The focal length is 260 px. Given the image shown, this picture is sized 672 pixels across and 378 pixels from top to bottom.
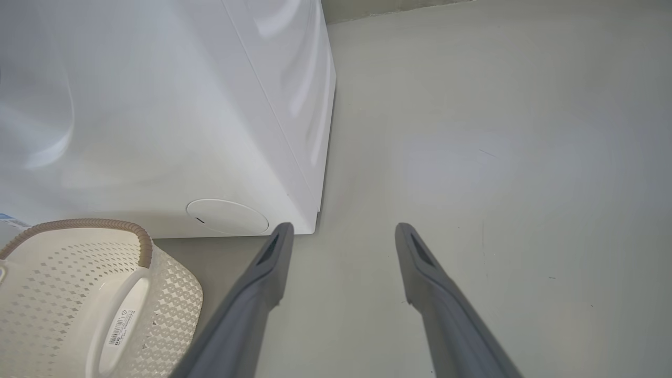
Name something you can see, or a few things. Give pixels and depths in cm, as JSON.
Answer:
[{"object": "round cover", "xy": [227, 216], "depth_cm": 34.6}]

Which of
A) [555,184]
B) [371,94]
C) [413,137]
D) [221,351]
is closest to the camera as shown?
[221,351]

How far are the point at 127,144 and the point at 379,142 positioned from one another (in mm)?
370

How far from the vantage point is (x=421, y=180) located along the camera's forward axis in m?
0.41

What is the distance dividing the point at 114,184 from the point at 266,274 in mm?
320

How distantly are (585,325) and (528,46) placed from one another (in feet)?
1.82

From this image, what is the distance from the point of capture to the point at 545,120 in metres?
0.42

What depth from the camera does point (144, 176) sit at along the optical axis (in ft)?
0.90

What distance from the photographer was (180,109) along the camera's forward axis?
0.638ft

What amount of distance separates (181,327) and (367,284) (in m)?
0.24

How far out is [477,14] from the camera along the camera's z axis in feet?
2.15

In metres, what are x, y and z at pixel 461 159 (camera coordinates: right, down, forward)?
(0.204, -0.046, 0.417)

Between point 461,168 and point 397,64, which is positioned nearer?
point 461,168

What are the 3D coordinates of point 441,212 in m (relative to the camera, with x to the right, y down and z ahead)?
(0.153, 0.036, 0.372)

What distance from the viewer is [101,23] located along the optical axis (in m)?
0.14

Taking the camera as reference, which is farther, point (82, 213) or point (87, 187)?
point (82, 213)

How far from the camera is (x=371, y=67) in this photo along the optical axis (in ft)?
2.04

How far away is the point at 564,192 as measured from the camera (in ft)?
1.14
